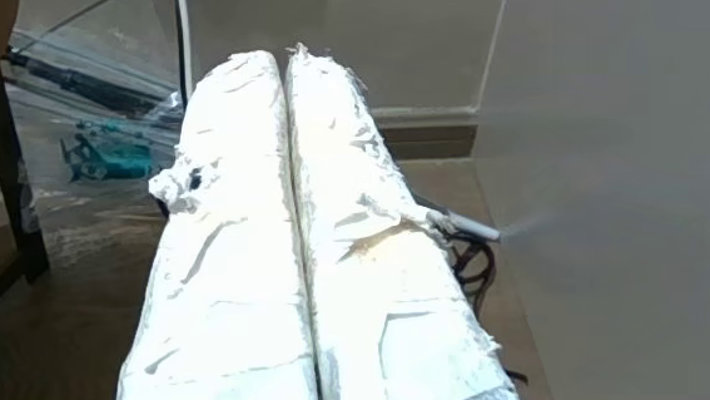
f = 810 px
**Distance, the surface at x=65, y=42 to the surface at x=61, y=272?**
10.4 in.

**Need the farther of the surface at x=61, y=272 and the surface at x=658, y=161 from the camera.**
The surface at x=61, y=272.

**How much distance separates the camera from the surface at x=108, y=334?**
33.2 in.

**Compute the depth of the surface at x=437, y=1 in camera coordinates.**
35.4 in.

**Figure out whether the surface at x=65, y=42 or the surface at x=646, y=232 is nearer the camera.**
The surface at x=646, y=232.

**i need the depth for the surface at x=103, y=223**
37.5 in.

